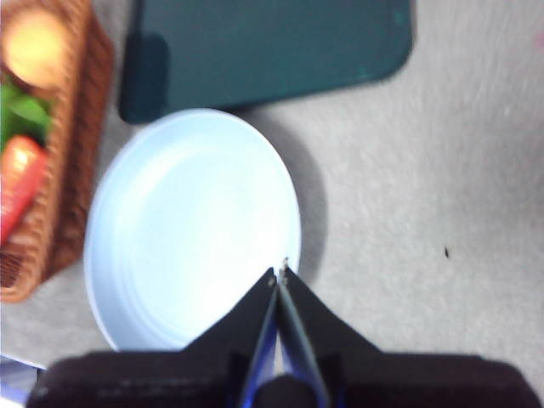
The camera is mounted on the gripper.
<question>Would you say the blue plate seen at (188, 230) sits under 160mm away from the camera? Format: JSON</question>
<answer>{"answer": false}</answer>
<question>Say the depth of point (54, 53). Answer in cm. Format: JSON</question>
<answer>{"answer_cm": 34.3}</answer>
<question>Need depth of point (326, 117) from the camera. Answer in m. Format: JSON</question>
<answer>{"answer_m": 0.275}</answer>
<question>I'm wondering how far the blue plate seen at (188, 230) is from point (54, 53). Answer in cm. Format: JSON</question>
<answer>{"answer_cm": 20.3}</answer>
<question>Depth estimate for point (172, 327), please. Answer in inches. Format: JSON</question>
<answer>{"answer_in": 11.9}</answer>
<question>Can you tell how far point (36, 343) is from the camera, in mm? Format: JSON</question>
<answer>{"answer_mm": 388}</answer>
